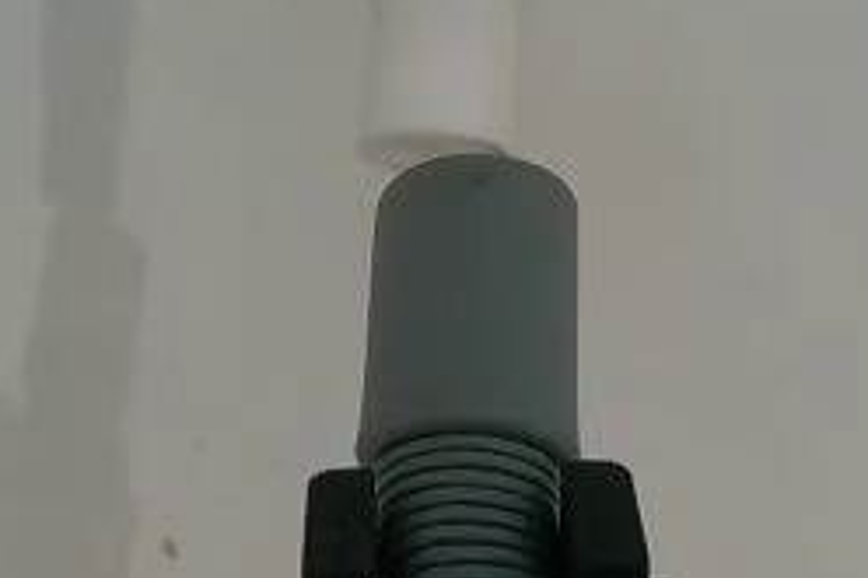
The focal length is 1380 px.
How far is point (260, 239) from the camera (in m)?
0.312
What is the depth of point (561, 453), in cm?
16.2
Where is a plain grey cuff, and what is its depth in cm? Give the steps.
Pixel: (470, 303)
Opposite edges: (369, 308), (575, 308)
Size in the image = 575 − 369 = 206 px
Actual size ≈ 2.5 cm
Distance from the camera = focal length × actual size ÷ size in the image = 1380 × 2.5 ÷ 206 = 16.7 cm
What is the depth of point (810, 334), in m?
0.380
